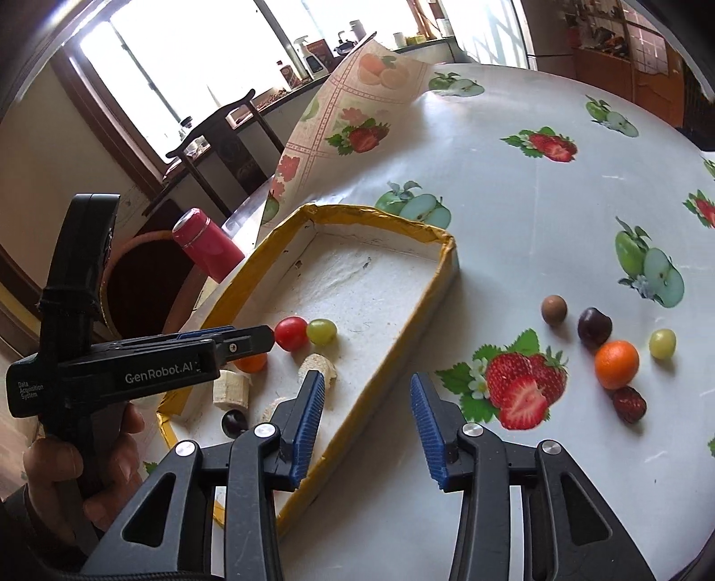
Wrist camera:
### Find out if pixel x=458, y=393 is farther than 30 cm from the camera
No.

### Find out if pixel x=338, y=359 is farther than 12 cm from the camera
Yes.

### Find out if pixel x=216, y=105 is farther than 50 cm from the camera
Yes.

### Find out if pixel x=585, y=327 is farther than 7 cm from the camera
Yes.

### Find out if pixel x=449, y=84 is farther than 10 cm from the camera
Yes.

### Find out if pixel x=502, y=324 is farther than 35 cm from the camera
No.

